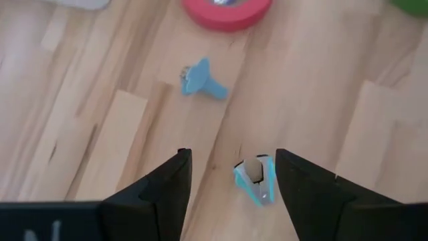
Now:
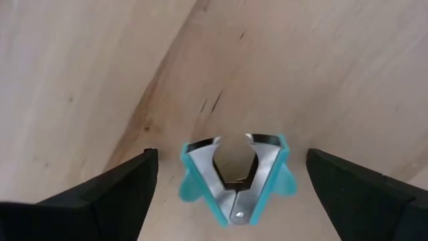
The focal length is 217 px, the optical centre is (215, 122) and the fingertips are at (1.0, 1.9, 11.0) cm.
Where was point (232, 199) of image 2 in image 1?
[258, 188]
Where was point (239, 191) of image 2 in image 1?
[259, 183]
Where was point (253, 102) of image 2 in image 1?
[255, 145]
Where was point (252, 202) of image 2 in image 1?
[267, 191]
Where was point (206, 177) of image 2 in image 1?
[245, 178]
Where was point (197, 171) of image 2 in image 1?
[240, 175]
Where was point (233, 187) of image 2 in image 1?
[256, 182]
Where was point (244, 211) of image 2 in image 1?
[265, 194]
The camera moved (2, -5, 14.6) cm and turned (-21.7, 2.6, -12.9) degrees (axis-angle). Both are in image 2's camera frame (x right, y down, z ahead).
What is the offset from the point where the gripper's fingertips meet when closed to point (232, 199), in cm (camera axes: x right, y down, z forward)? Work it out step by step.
Match in image 1: (258, 188)
Lens distortion: small
Without the rotation = (258, 188) rotated by (21.7, -2.6, 12.9) degrees = (240, 111)
Parallax in y = 111 - 199 = -88 px
Pixels from centre = 111 - 122 = -11 px
Depth = (focal length · move down - pixels from centre · move ahead) / parallax = (217 · (-5) - (-11) · 14.6) / (-88) = (-1085 - (-160.6)) / (-88) = -924.4 / (-88) = 10.5 cm
Right of the camera = (x - centre x) · depth / focal length = (232 - 215) · 10.5 / 217 = 0.8 cm
Down from the camera = (y - centre y) · depth / focal length = (199 - 122) · 10.5 / 217 = 3.7 cm
From the fingertips = (right, down, depth) - fingertips = (0.8, 3.7, 10.5) - (1.0, 1.9, 11.0) = (-0.2, 1.8, -0.5) cm
If I closed now, would that point be between the fingertips? maybe
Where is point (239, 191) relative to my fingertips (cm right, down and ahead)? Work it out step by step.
Match in image 1: (259, 183)
Lens distortion: small
Without the rotation = (259, 183) rotated by (21.7, -2.6, 12.9) degrees = (242, 107)
Parallax in y = 107 - 191 = -84 px
Pixels from centre = 107 - 122 = -15 px
Depth = (focal length · move down - pixels from centre · move ahead) / parallax = (217 · (-5) - (-15) · 14.6) / (-84) = (-1085 - (-219)) / (-84) = -866 / (-84) = 10.3 cm
Right of the camera = (x - centre x) · depth / focal length = (239 - 215) · 10.3 / 217 = 1.1 cm
Down from the camera = (y - centre y) · depth / focal length = (191 - 122) · 10.3 / 217 = 3.3 cm
From the fingertips = (right, down, depth) - fingertips = (1.1, 3.3, 10.3) - (1.0, 1.9, 11.0) = (0.1, 1.4, -0.7) cm
If I closed now, would that point be between the fingertips? maybe
